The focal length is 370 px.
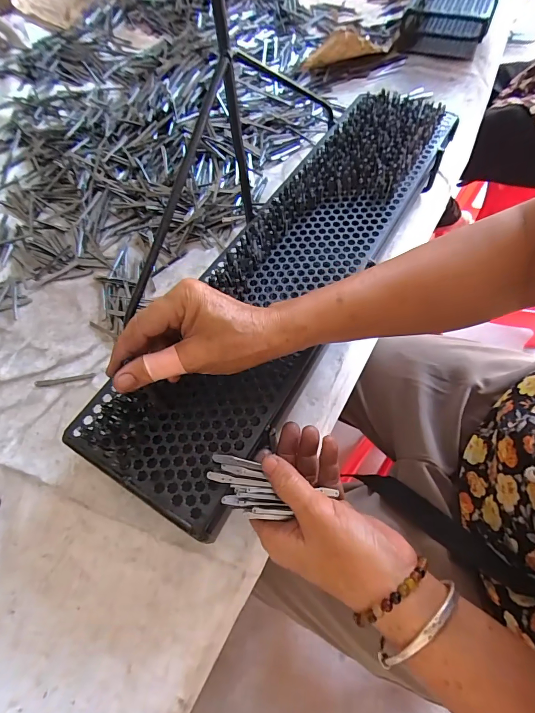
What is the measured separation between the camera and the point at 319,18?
823mm

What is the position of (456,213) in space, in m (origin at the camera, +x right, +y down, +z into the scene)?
(0.522, -0.394, 1.011)

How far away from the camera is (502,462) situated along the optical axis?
0.31 meters

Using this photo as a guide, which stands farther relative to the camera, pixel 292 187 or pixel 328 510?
pixel 292 187

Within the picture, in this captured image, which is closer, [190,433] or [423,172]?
[190,433]

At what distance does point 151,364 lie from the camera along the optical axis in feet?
0.85

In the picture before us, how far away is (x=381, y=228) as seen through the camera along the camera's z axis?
0.41 m

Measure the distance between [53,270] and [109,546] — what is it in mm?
361

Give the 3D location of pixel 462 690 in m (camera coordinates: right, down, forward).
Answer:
(0.100, 0.170, 0.187)

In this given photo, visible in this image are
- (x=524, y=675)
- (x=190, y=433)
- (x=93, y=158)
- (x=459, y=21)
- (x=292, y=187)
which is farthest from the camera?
(x=459, y=21)

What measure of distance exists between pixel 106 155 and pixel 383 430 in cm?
58.1

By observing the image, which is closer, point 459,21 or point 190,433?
point 190,433

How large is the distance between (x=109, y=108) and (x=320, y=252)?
1.777 ft

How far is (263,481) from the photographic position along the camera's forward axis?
275mm

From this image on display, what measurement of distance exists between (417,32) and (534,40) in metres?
2.04

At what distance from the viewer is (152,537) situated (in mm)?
319

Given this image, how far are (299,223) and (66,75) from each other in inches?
27.10

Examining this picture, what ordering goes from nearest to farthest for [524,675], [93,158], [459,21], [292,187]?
1. [524,675]
2. [292,187]
3. [93,158]
4. [459,21]

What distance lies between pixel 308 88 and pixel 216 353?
66.0 centimetres

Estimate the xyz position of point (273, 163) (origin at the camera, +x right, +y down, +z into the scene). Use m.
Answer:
(0.009, -0.305, 0.578)

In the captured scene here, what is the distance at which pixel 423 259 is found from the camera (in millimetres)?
290

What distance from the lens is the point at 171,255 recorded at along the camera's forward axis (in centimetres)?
48.7

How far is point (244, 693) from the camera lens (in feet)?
2.35
